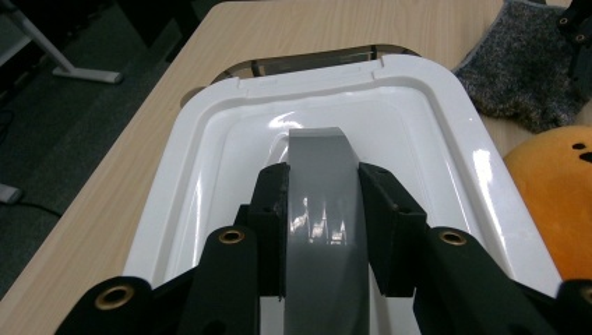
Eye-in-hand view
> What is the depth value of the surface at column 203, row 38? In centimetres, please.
Roughly 51.1 centimetres from the viewpoint.
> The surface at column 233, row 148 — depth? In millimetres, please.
200 millimetres, roughly.
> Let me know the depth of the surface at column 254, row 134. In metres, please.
It's 0.202 metres away.
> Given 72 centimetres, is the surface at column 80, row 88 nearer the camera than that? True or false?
false
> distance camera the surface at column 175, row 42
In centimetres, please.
Looks like 175.9 centimetres.
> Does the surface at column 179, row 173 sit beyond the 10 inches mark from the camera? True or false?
false
